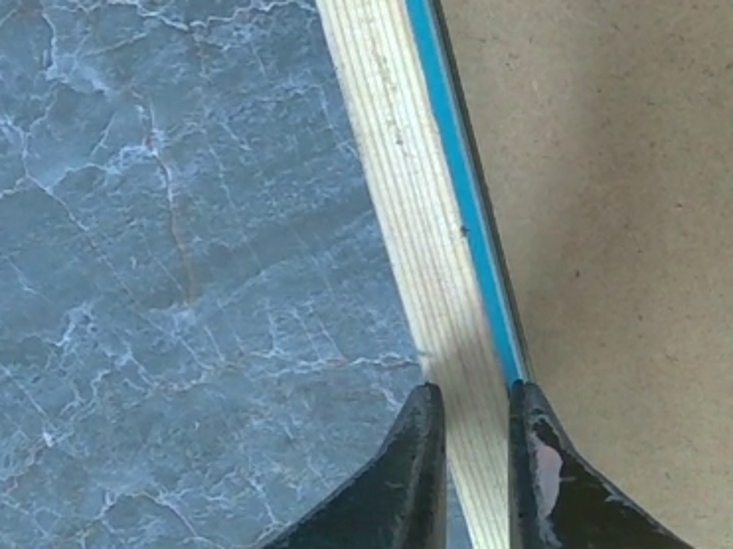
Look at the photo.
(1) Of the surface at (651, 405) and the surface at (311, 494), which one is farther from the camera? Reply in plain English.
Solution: Comparing the surface at (651, 405) and the surface at (311, 494), the more distant object is the surface at (311, 494).
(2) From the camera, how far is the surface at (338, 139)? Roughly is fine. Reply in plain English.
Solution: The z-distance from the camera to the surface at (338, 139) is 0.16 m.
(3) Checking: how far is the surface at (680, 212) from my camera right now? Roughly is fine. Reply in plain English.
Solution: The camera sees the surface at (680, 212) at a depth of 0.14 m.
